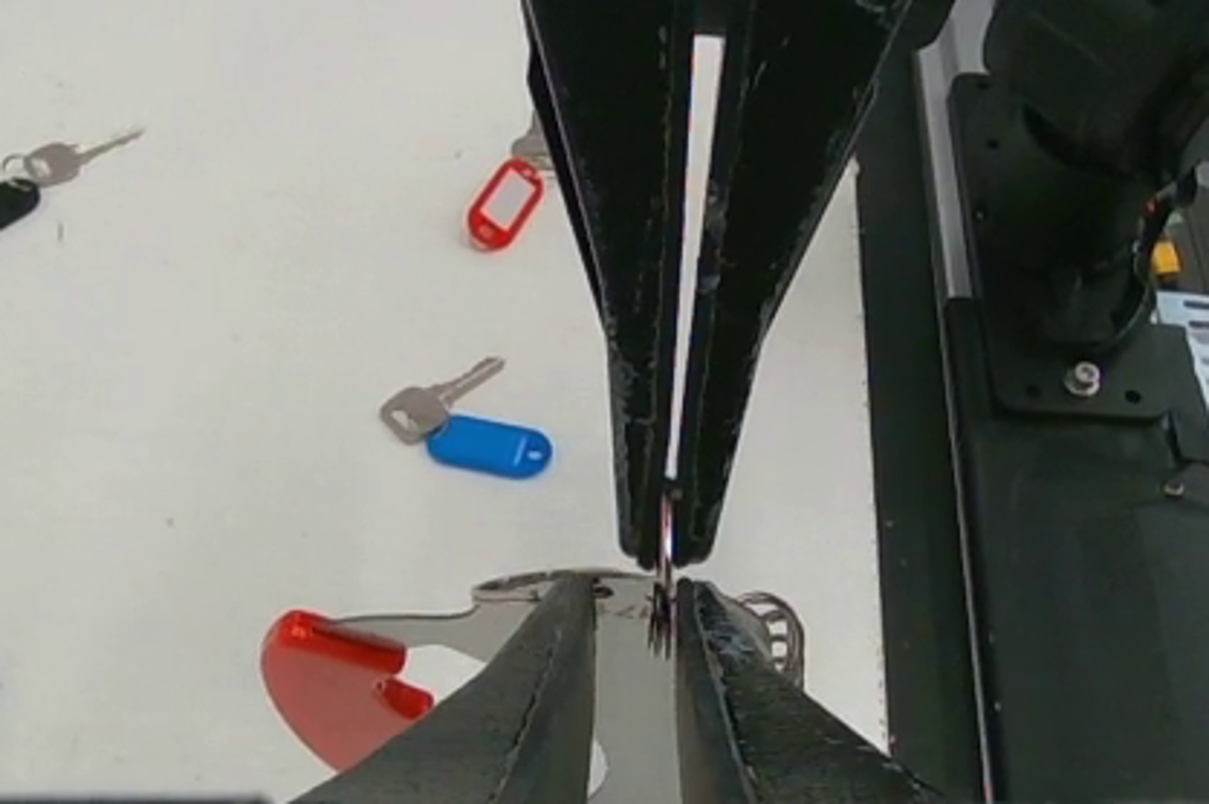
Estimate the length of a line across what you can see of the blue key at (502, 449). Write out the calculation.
True size ≈ 4.5 cm
Opposite edges: (434, 436), (550, 459)
Size in pixels = √((550 − 434)² + (459 − 436)²) = 118 px
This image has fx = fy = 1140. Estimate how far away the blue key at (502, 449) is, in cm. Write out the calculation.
Depth = focal length × true size ÷ size in pixels = 1140 × 4.5 ÷ 118 = 43.5 cm
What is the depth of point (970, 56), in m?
0.553
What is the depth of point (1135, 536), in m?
0.419
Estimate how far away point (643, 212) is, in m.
0.128
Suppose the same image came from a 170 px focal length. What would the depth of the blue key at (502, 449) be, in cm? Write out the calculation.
Depth = focal length × true size ÷ size in pixels = 170 × 4.5 ÷ 118 = 6.5 cm
